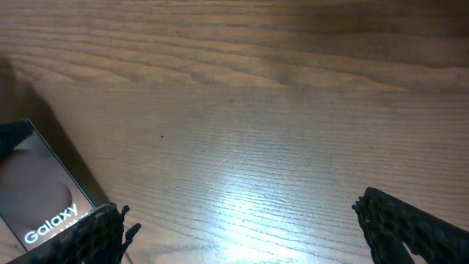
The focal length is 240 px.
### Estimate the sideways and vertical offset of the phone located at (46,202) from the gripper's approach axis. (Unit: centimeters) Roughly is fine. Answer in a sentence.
Shift 23 cm left and 13 cm down.

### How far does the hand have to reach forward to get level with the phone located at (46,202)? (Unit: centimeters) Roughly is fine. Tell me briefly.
About 16 cm along the axis.

